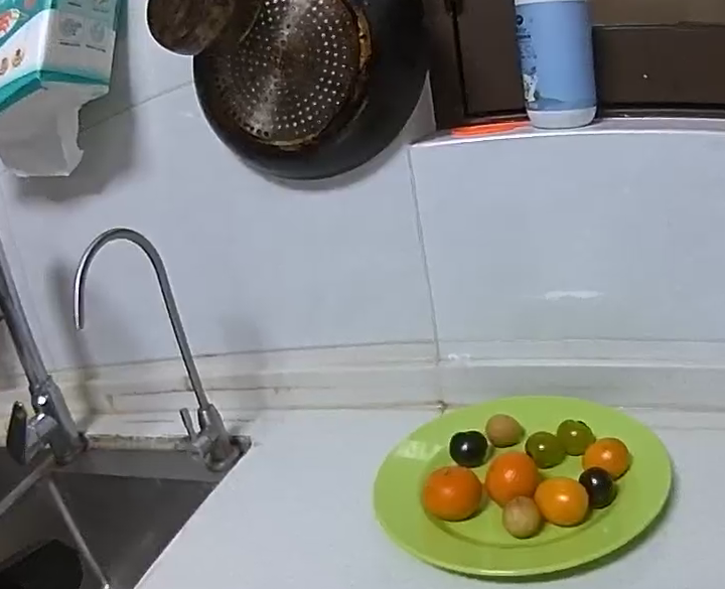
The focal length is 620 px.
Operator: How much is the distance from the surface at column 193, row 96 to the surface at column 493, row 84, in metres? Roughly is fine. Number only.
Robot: 0.29
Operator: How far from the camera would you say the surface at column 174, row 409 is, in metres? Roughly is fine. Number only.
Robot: 0.73
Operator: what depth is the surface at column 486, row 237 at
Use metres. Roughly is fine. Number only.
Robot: 0.53
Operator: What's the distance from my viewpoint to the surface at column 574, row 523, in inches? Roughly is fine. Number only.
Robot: 14
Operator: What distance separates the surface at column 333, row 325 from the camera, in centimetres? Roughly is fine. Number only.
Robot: 62
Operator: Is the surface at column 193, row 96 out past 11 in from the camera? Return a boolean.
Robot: true
